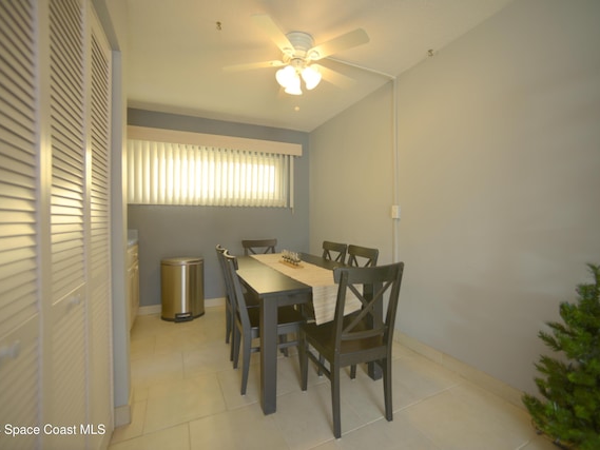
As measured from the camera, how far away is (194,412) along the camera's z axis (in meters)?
1.61

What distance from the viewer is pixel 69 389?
887 mm

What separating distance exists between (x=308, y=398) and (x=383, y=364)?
1.94 feet

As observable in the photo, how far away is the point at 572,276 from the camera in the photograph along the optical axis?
1.46 metres

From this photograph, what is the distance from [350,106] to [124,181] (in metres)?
2.68

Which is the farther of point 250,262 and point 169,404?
point 250,262

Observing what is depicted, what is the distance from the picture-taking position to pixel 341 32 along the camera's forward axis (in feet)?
6.35

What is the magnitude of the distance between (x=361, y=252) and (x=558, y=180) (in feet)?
4.45

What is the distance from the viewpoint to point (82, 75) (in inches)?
39.5

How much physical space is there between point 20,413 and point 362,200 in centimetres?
289

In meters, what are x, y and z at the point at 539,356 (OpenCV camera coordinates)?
(1.47, 0.81, 1.58)

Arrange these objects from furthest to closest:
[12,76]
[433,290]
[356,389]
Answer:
[433,290], [356,389], [12,76]

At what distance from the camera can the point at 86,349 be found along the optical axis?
3.44 ft

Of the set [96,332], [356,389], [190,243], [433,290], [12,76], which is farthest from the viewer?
[190,243]

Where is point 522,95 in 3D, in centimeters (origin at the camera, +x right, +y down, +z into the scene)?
(142, -83, 165)

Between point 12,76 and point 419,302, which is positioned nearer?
point 12,76

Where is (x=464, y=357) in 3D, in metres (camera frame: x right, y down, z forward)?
(1.26, 1.02, 1.98)

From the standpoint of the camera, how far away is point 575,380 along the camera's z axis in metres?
1.15

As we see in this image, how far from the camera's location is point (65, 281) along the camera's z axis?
2.86ft

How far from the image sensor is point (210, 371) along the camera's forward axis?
6.73 ft

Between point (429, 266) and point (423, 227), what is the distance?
35 cm

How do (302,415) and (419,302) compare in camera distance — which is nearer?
(302,415)

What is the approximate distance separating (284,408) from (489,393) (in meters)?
1.43
